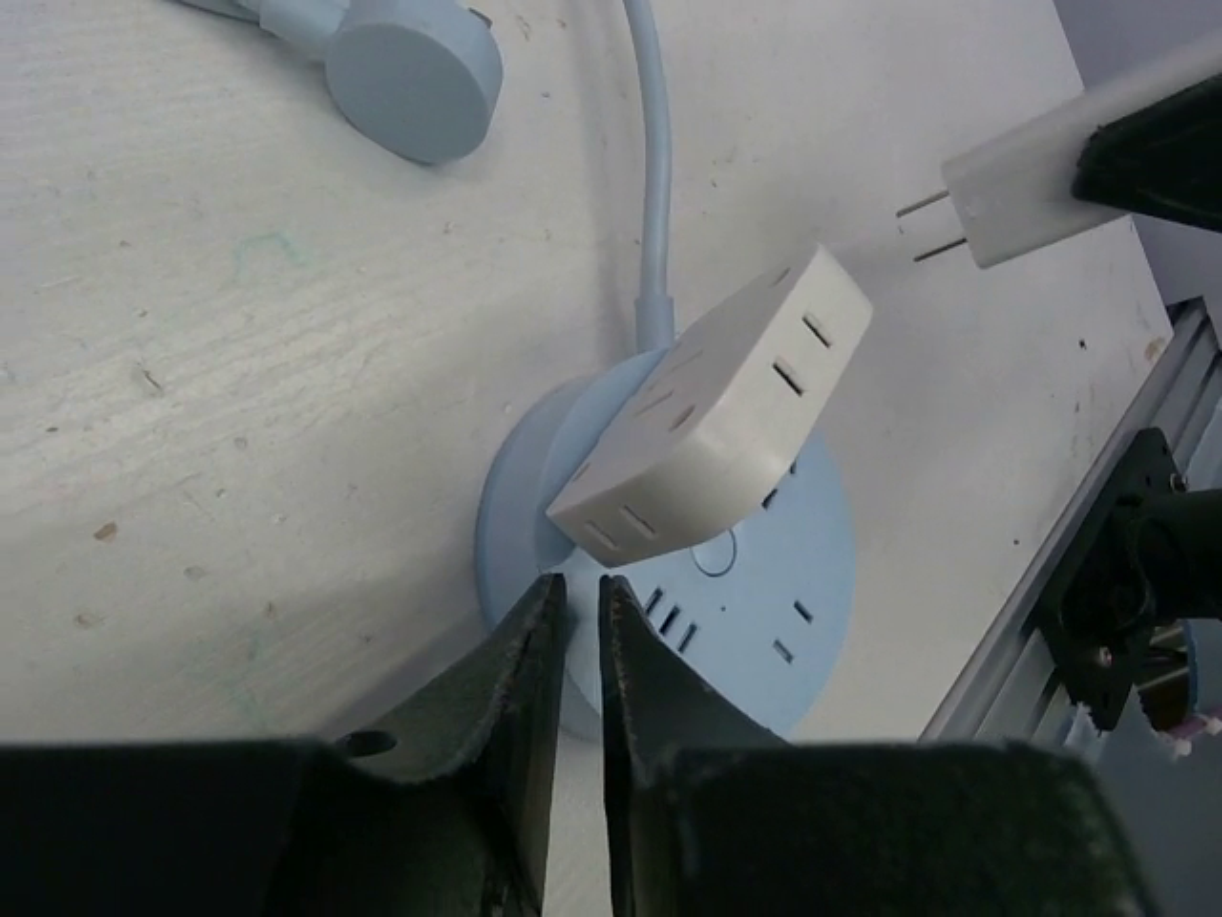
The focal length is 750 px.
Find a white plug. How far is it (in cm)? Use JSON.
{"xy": [697, 449], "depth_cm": 11.3}
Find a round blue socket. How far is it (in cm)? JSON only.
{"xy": [753, 606], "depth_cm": 18.6}
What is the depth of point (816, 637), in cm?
19.8
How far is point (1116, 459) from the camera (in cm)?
41.7
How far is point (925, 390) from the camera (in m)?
0.31
